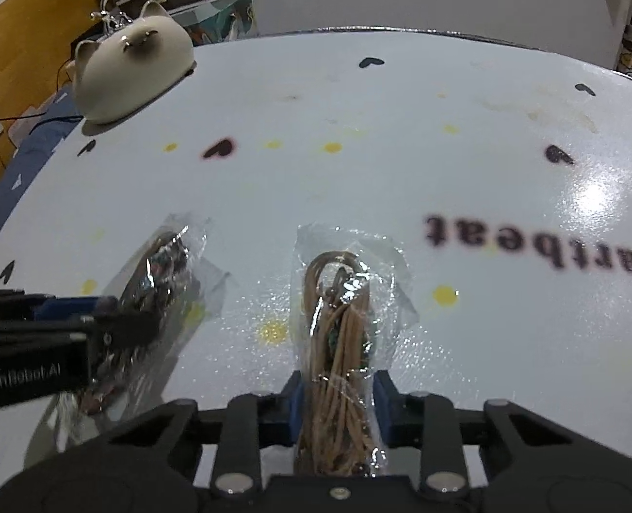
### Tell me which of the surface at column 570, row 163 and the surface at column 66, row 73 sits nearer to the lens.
The surface at column 570, row 163 is closer.

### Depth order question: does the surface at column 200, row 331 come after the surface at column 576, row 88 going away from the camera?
nope

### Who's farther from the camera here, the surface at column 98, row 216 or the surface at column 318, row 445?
The surface at column 98, row 216 sits farther back.

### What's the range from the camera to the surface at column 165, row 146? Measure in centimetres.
Looks like 32.6 centimetres.

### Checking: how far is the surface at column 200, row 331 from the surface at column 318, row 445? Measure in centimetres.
Close to 10.4 centimetres.

